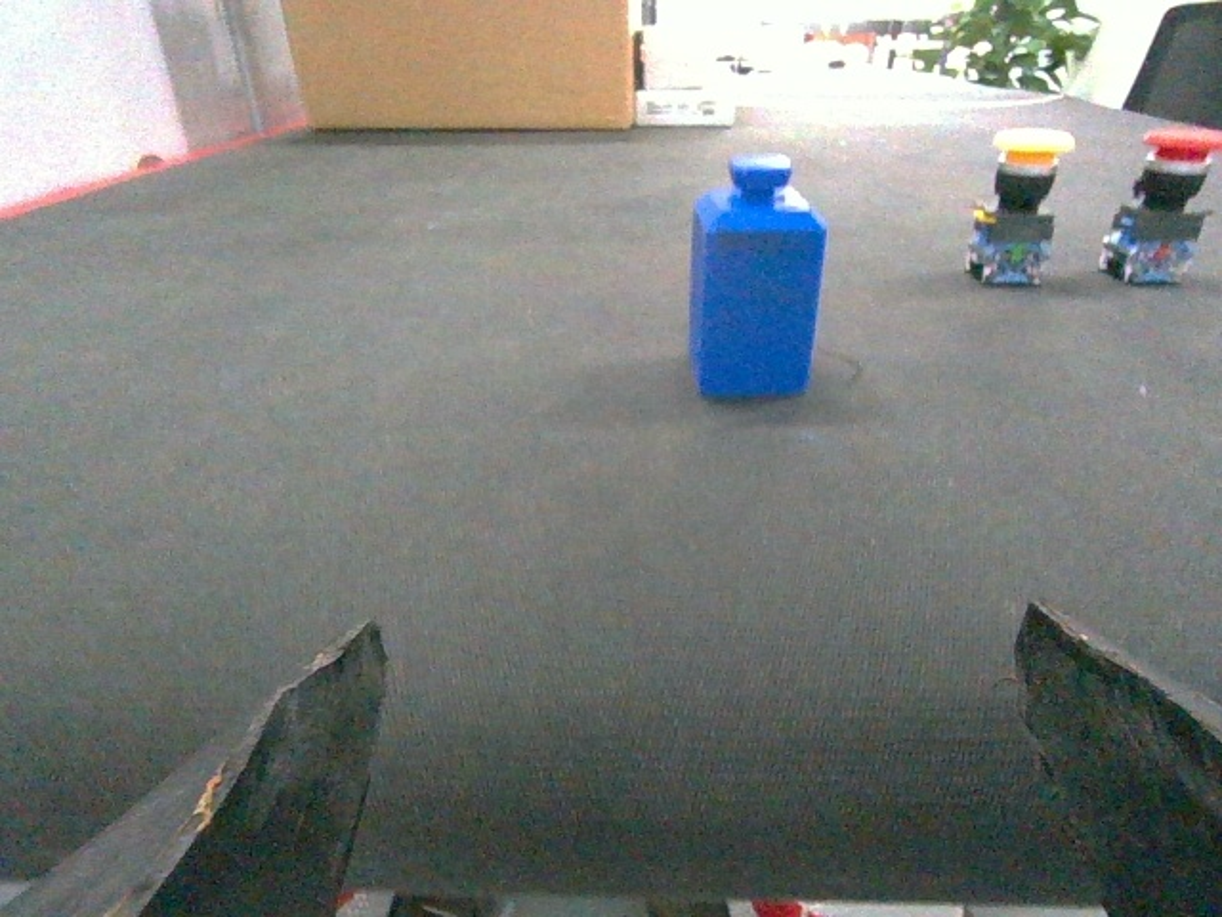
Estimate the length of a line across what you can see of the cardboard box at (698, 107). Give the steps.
True span ≈ 13.9 cm
Endpoints: (636, 107), (736, 107)
Span in pixels = 736 − 636 = 100 px
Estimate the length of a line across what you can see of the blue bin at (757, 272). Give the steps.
True span ≈ 9.3 cm
Endpoints: (753, 396), (761, 155)
Span in pixels = √((761 − 753)² + (396 − 155)²) = 241 px
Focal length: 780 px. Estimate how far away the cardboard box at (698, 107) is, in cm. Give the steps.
Depth = focal length × true span ÷ span in pixels = 780 × 13.9 ÷ 100 = 108.4 cm
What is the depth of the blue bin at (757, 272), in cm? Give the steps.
Depth = focal length × true span ÷ span in pixels = 780 × 9.3 ÷ 241 = 30.1 cm
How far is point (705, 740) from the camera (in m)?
0.190
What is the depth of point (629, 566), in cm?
23.3
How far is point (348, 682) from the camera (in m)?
0.091
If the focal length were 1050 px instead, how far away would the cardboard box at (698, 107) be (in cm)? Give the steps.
Depth = focal length × true span ÷ span in pixels = 1050 × 13.9 ÷ 100 = 145.9 cm
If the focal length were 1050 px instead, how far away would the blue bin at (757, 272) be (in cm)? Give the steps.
Depth = focal length × true span ÷ span in pixels = 1050 × 9.3 ÷ 241 = 40.5 cm
